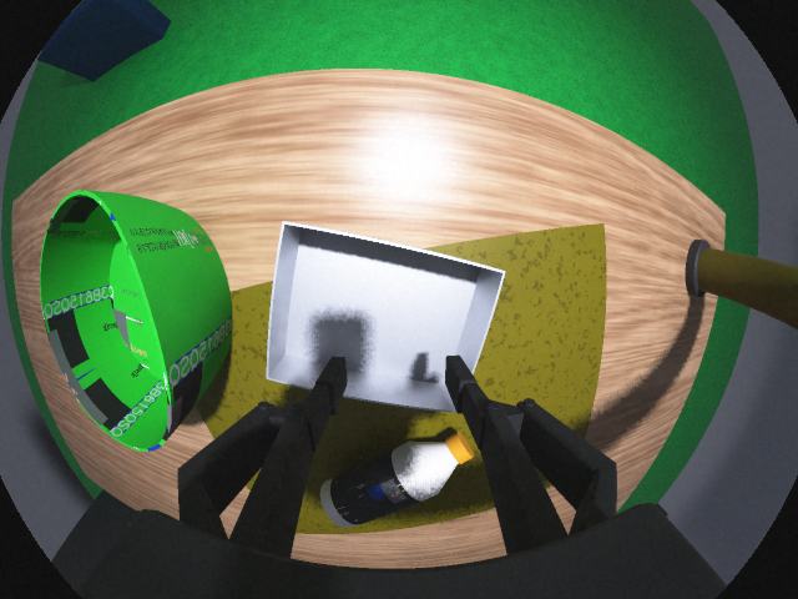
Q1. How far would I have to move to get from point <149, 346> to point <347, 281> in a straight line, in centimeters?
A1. 24.2

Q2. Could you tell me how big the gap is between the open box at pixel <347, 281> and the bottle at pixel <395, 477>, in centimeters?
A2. 3.9

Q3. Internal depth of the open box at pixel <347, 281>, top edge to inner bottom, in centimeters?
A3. 4.2

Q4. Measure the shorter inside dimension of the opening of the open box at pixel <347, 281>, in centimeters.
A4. 11.1

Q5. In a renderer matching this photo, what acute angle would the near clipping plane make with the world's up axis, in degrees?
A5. 76

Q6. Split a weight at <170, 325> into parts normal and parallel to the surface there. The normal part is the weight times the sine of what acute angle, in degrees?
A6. 1

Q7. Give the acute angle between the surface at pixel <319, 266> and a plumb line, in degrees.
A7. 90

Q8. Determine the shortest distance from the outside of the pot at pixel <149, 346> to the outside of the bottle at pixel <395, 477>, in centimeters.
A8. 15.3

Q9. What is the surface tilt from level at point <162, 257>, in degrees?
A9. 88

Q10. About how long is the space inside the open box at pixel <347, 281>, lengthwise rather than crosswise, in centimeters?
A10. 14.7

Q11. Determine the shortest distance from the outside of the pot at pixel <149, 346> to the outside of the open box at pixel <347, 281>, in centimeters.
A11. 4.7

